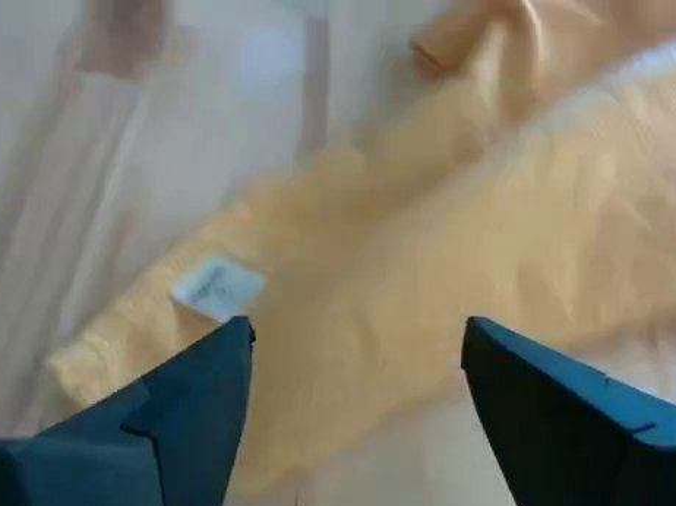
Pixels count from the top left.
[request] Nearest to the fingers out of the white label at (220, 287) and the cloth at (568, 204)?
(A) the cloth (B) the white label
[reply] (B) the white label
